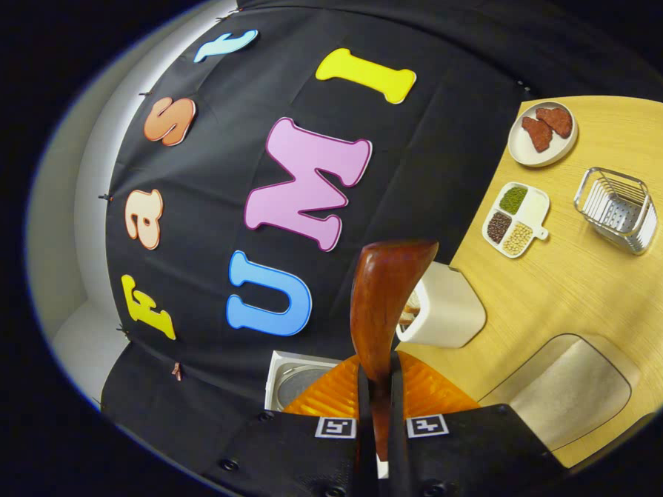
Looking through the camera, the plate at pixel (543, 132) is about 27.3 cm away.
The z-distance from the camera to the wooden spoon at pixel (384, 294) is 9.2 cm.
For the point at (304, 217) versus the small divided dish at pixel (515, 220), closer to the camera is the small divided dish at pixel (515, 220).
